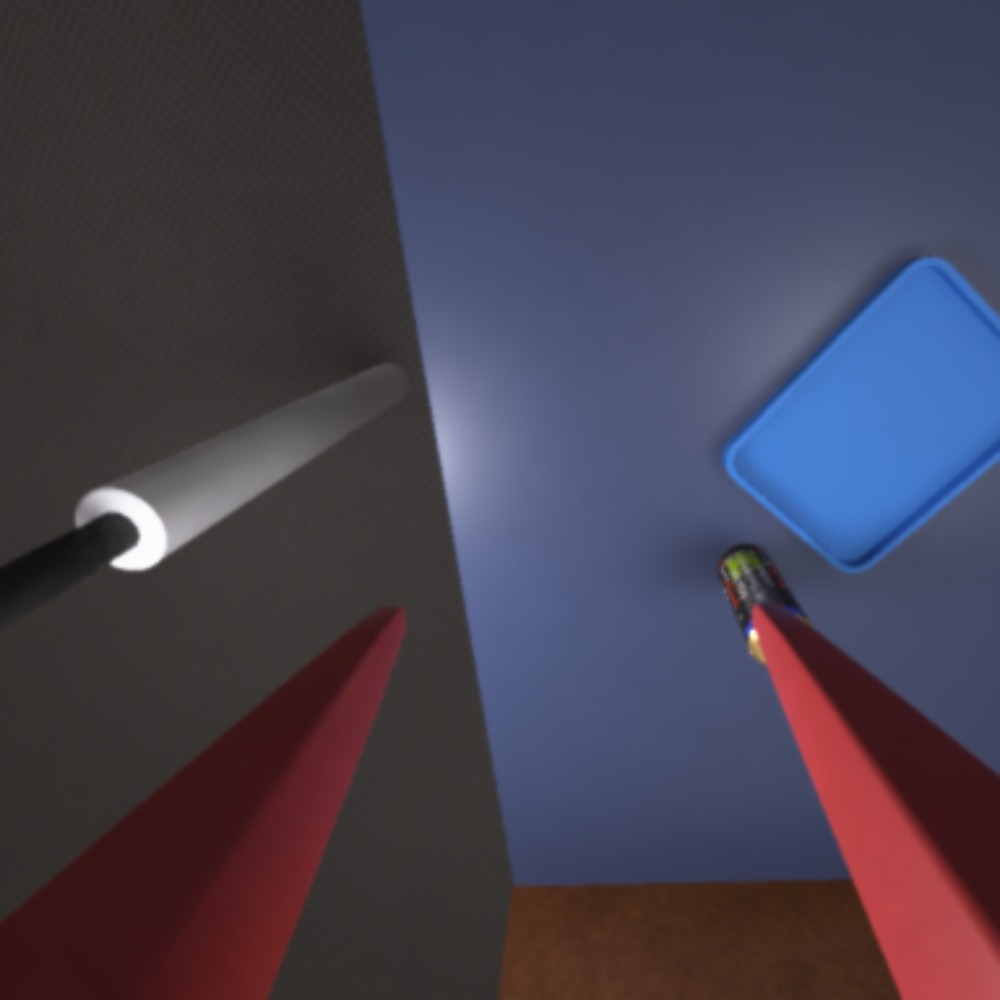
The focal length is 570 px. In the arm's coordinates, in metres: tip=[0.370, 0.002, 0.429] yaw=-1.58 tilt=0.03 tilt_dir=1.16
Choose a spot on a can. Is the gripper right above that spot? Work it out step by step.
Can: at (753, 584)
Going straight down, the gripper lands at: (587, 368)
Gap right in the picture ≈ 0.146 m
Gap up in the picture ≈ -0.176 m
Picture right, in the arm's axes = (cos(yaw), sin(yaw)) = (cos(-1.58), sin(-1.58)) = (-0.009, -1.000)
Picture up, in the arm's axes = (-sin(yaw), cos(yaw)) = (1.000, -0.009)
Move = gap right × picture right + gap up × picture up = 0.146 × (-0.009, -1.000) + (-0.176) × (1.000, -0.009) = (-0.177, -0.144) m
New position = tip + move = (0.370, 0.002) + (-0.177, -0.144) = (0.193, -0.142) m
Length of the move = √((-0.177)² + (-0.144)²) = 0.228 m
Lined up (within 0.02 m)? 0.228 ≥ 0.02, so no
